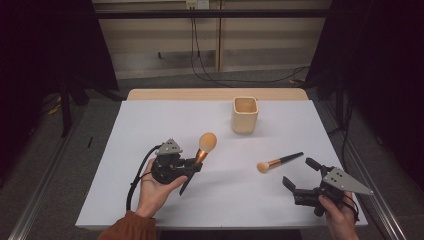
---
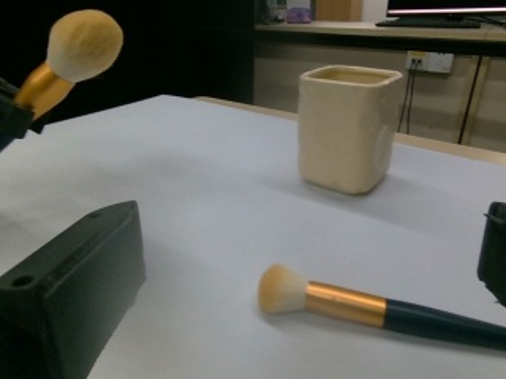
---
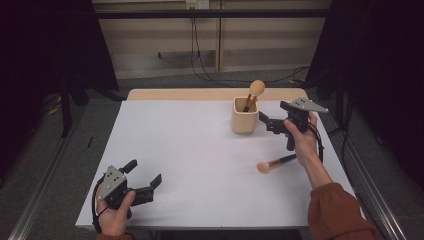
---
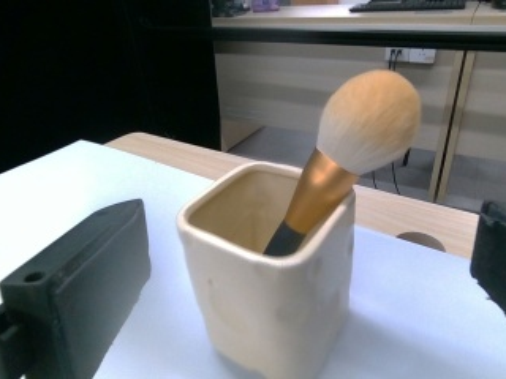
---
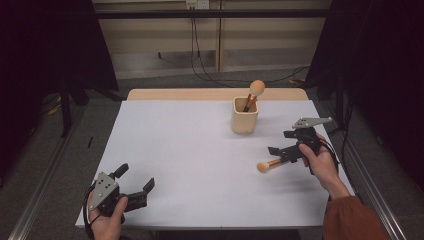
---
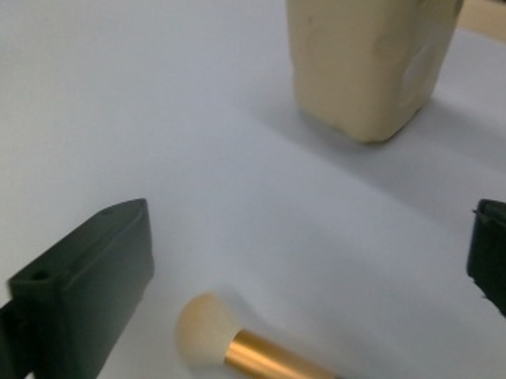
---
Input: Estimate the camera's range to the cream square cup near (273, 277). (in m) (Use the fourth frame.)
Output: roughly 0.152 metres
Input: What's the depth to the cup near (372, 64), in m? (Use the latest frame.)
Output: roughly 0.172 metres
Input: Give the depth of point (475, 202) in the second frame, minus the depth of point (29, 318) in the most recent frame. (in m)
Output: 0.249 metres
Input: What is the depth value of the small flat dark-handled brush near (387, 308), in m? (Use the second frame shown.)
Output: roughly 0.190 metres
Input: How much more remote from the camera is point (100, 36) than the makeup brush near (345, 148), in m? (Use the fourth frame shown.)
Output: roughly 1.241 metres
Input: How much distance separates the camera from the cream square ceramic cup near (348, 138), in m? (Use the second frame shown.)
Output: roughly 0.300 metres
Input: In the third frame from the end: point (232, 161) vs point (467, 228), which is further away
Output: point (232, 161)
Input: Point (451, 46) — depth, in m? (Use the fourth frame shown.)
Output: roughly 0.806 metres
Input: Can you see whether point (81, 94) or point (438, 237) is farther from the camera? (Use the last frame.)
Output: point (81, 94)
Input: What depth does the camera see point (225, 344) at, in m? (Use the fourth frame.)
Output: roughly 0.219 metres
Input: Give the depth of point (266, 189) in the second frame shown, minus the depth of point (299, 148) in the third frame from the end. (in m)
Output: -1.633 metres
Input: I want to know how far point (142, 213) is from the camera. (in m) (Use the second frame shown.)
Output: roughly 0.323 metres
